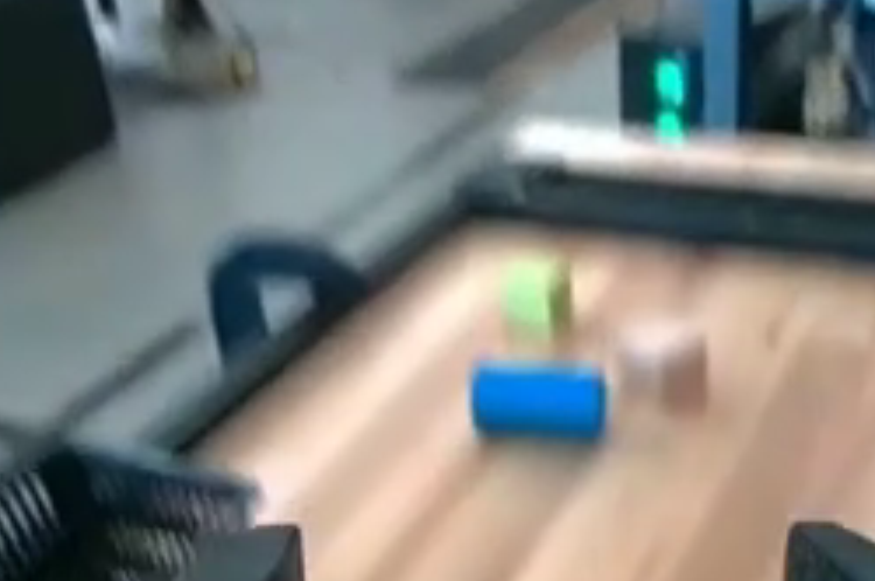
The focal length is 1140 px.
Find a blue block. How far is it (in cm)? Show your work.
Position in the image: (533, 397)
Opposite edges: (470, 402), (607, 402)
Size in pixels = 607 - 470 = 137 px
Real size ≈ 6.5 cm
Distance from the camera = focal length * real size / size in pixels = 1140 * 6.5 / 137 = 54.1 cm
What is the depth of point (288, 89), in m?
4.07
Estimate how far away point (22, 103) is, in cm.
333.5
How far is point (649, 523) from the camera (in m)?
0.49
